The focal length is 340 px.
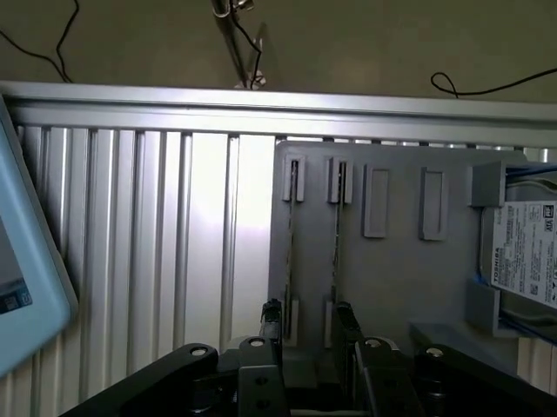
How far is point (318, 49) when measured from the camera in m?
1.130

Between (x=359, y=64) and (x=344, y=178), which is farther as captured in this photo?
(x=359, y=64)

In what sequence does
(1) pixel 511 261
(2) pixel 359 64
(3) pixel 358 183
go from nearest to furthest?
(1) pixel 511 261 < (3) pixel 358 183 < (2) pixel 359 64

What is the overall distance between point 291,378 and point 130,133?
23.3 centimetres

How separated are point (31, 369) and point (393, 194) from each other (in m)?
0.334

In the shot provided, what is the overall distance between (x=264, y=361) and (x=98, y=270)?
0.239 meters

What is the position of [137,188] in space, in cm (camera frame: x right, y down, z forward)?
(-11.9, -2.0, 28.9)

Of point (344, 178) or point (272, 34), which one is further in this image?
point (272, 34)

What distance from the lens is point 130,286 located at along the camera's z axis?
28.6 centimetres

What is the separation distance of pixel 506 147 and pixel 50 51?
1373 mm

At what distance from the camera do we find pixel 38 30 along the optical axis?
114.0 centimetres

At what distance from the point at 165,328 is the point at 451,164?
271 millimetres

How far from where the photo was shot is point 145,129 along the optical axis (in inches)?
11.29

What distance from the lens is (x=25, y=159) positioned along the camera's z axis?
0.285 meters

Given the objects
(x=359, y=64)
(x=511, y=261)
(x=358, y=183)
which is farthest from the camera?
(x=359, y=64)

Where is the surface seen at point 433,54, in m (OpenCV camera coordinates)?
(0.519, -0.528, 1.129)

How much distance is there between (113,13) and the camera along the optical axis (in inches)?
44.83

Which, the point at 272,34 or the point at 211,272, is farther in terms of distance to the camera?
the point at 272,34

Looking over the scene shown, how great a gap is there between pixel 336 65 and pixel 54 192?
1038mm

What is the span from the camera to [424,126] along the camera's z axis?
0.285 meters

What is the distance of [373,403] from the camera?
7.8cm

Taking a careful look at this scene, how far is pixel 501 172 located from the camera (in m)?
0.238

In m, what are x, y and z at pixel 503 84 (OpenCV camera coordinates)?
(0.748, -0.425, 1.124)
